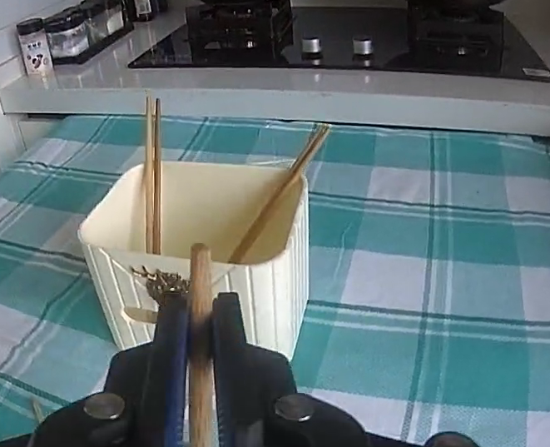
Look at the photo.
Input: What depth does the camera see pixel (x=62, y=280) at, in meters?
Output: Estimated at 0.507 m.
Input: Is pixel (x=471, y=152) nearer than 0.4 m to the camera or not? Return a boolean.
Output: false
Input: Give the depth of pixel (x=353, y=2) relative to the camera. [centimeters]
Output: I'd estimate 115.7 cm.
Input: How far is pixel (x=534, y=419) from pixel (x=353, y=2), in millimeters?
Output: About 1061 mm, straight-line.
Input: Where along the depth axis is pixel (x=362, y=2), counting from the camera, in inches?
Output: Close to 45.5 in.
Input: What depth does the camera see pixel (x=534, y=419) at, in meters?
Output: Estimated at 0.348 m.
